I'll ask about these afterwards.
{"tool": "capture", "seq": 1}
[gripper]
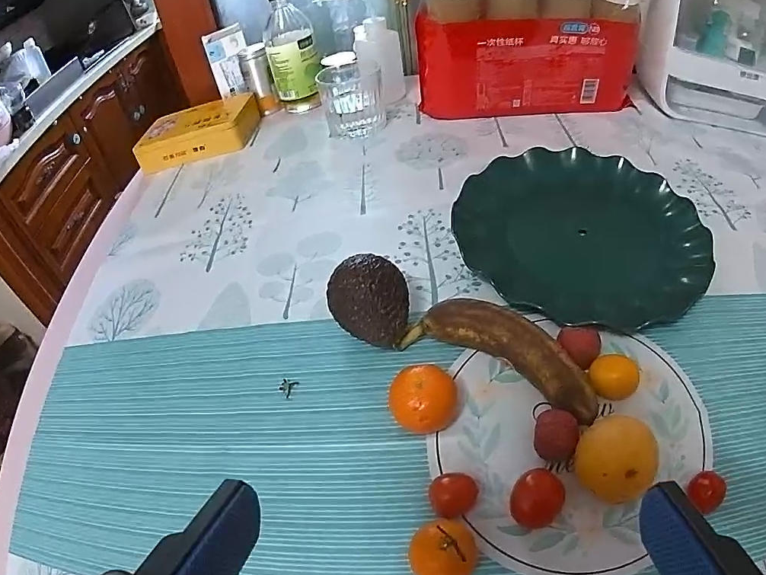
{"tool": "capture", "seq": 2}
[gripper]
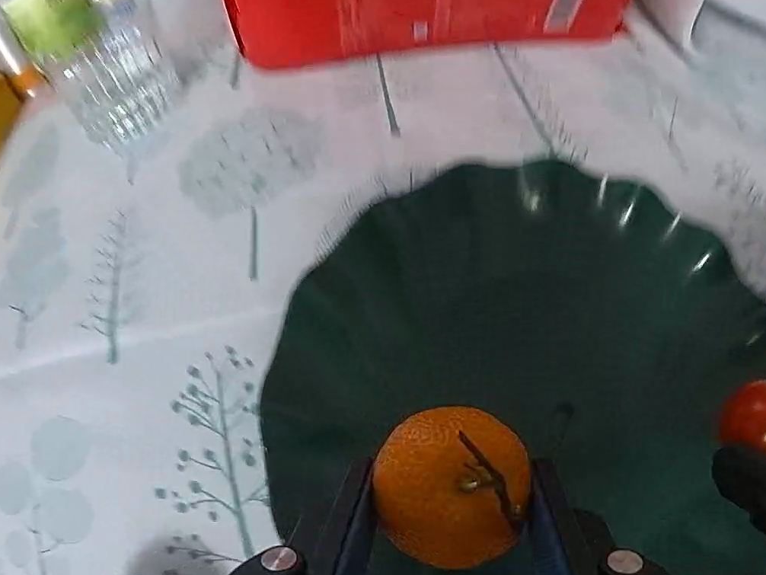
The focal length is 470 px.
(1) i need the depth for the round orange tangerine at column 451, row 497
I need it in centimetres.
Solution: 9.7 cm
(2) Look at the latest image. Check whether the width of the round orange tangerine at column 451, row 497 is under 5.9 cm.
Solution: Yes
